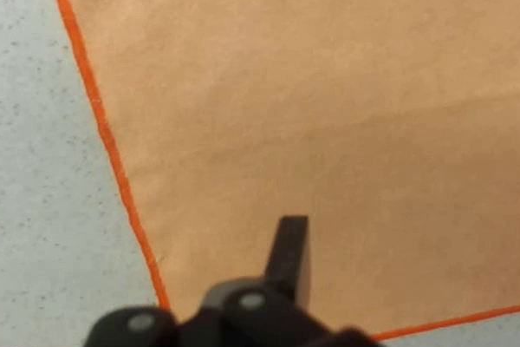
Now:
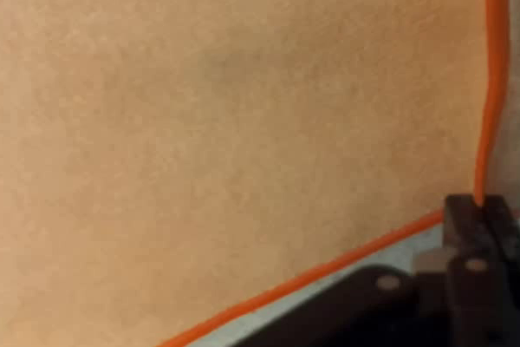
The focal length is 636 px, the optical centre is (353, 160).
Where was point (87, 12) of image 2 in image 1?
[357, 163]
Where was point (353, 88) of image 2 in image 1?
[467, 234]
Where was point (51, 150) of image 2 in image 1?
hidden
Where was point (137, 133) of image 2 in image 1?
[349, 227]
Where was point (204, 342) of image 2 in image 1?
out of view
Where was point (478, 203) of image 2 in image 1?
on the gripper
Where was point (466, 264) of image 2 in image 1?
on the gripper
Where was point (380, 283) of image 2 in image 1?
on the gripper
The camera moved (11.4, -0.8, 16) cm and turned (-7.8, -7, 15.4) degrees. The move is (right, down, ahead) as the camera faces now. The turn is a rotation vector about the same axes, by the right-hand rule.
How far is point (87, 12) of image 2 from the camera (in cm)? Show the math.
Match in image 1: (357, 163)
Lens distortion: small
Without the rotation = (357, 163) rotated by (7.8, 7, -15.4) degrees = (424, 65)
Shift in x = 424 - 87 = 337 px
Pixels from centre = 424 - 353 = 71 px
Depth = (focal length * move right - pixels from centre * move ahead) / shift = (636 * 11.4 - 71 * 16) / 337 = (7250.4 - 1136) / 337 = 6114.4 / 337 = 18.1 cm
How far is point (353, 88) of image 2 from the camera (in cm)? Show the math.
Match in image 1: (467, 234)
Lens distortion: small
Without the rotation = (467, 234) rotated by (7.8, 7, -15.4) degrees = (553, 105)
Shift in x = 553 - 353 = 200 px
Pixels from centre = 553 - 353 = 200 px
Depth = (focal length * move right - pixels from centre * move ahead) / shift = (636 * 11.4 - 200 * 16) / 200 = (7250.4 - 3200) / 200 = 4050.4 / 200 = 20.3 cm
